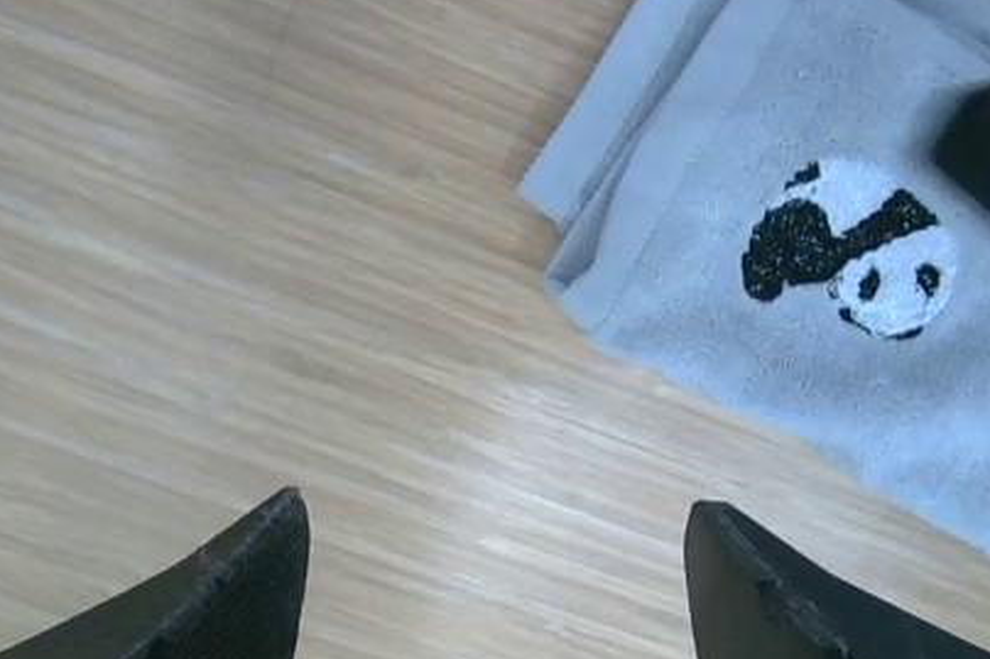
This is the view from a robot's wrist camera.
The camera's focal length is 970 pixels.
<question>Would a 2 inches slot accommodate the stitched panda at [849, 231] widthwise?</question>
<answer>Yes.</answer>
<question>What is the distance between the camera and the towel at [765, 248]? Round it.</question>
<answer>28 centimeters.</answer>
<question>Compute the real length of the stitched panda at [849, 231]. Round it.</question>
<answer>6 centimeters.</answer>
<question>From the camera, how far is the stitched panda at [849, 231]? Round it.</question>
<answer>28 centimeters.</answer>
